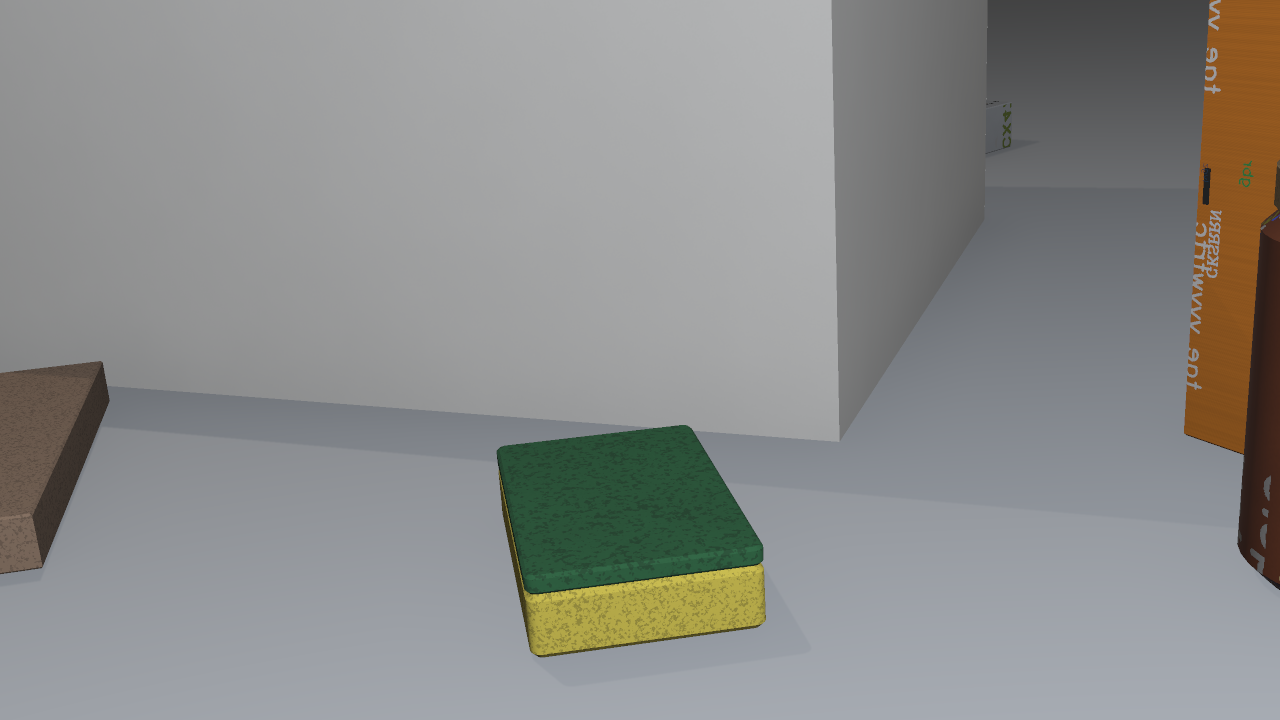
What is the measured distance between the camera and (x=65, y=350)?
677 millimetres

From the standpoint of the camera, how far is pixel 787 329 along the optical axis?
1.775 feet

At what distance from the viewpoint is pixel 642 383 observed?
1.872ft

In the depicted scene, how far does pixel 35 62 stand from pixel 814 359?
372 millimetres

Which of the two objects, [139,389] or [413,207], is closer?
[413,207]

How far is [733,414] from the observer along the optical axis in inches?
22.06

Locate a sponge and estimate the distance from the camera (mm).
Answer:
(626,541), 410 mm

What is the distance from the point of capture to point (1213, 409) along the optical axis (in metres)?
0.518

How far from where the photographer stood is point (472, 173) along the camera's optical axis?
569mm

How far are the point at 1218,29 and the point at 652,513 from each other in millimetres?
257

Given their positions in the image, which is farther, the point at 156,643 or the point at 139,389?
the point at 139,389

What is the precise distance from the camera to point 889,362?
24.92 inches

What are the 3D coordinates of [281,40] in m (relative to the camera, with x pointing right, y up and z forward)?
(-0.147, 0.131, 0.582)

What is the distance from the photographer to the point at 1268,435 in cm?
40.0

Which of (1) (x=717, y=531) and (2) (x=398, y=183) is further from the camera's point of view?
(2) (x=398, y=183)

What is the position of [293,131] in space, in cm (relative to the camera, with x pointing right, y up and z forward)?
(-14.5, 9.6, 59.3)

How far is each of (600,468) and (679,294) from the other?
4.34 inches

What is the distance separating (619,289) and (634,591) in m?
0.188
